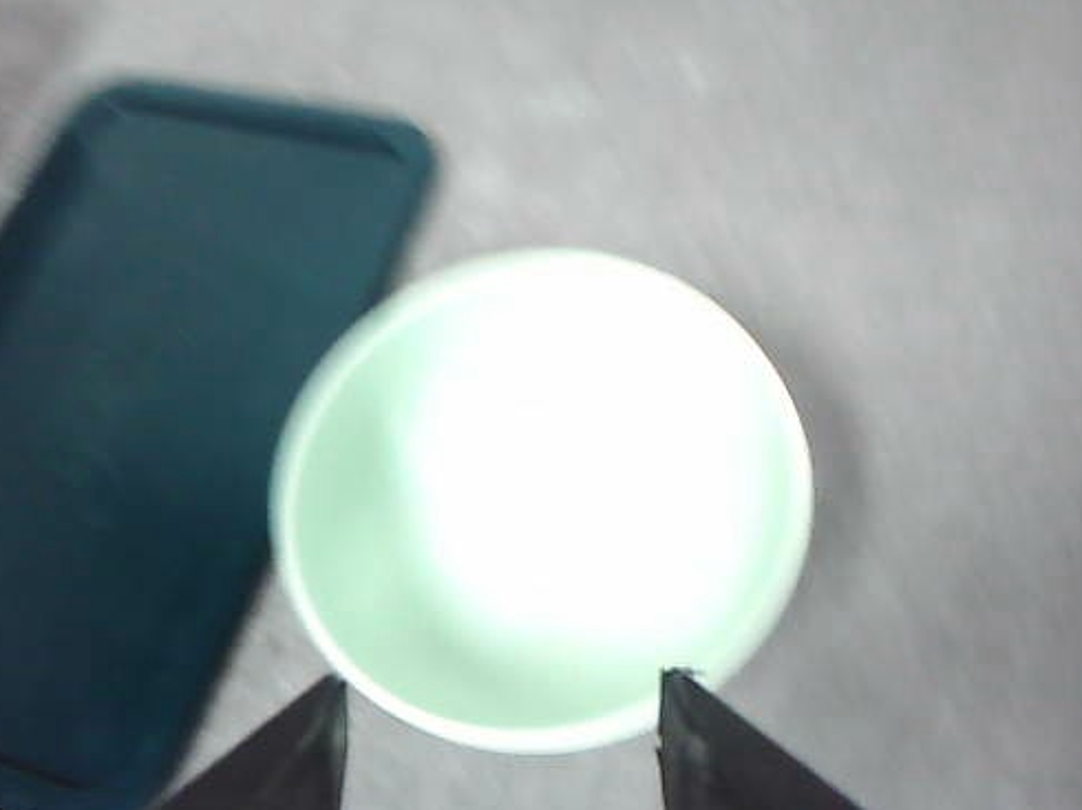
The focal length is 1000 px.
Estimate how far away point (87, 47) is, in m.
0.42
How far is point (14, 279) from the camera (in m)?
0.37
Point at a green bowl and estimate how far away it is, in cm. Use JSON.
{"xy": [546, 480], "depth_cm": 31.5}
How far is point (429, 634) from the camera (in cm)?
29.8
